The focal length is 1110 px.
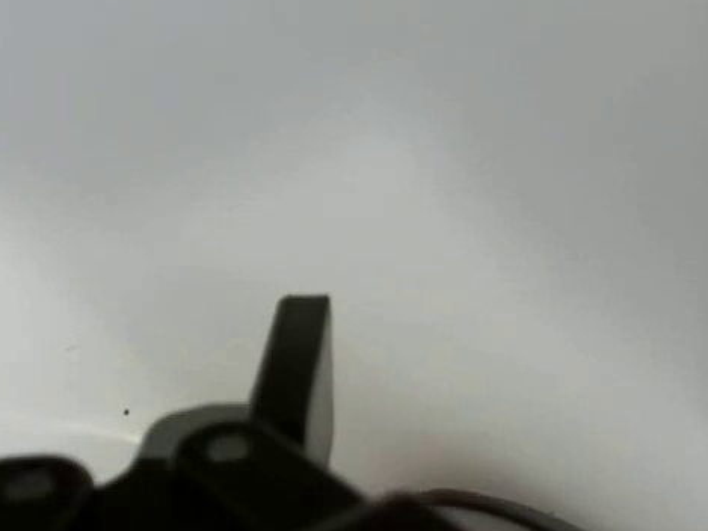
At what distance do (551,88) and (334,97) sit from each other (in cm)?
7.3

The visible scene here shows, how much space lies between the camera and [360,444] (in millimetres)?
416

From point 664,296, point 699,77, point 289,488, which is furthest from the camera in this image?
point 664,296

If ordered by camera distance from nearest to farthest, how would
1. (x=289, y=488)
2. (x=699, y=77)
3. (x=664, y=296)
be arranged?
1. (x=289, y=488)
2. (x=699, y=77)
3. (x=664, y=296)

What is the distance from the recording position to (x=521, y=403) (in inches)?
16.06

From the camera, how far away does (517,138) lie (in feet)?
1.226

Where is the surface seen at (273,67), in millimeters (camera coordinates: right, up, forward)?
(-26, 66, 368)

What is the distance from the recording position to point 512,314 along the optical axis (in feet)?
1.300

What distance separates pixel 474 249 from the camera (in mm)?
388

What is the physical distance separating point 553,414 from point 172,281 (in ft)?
0.481

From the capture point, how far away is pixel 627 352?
1.309ft

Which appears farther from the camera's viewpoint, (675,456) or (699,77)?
(675,456)

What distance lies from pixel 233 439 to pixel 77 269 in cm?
29.1

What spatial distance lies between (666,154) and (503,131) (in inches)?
2.24

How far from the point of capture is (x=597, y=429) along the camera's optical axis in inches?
16.16

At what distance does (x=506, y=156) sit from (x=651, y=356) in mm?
93

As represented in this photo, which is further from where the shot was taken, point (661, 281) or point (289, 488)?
point (661, 281)

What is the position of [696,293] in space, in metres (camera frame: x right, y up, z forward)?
(0.123, -0.010, 0.390)

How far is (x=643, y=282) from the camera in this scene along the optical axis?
15.34 inches

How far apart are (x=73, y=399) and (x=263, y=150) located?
118 millimetres

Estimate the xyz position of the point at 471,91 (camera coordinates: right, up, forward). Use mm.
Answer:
(40, 59, 368)

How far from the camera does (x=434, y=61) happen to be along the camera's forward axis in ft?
1.199

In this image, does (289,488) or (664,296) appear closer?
(289,488)
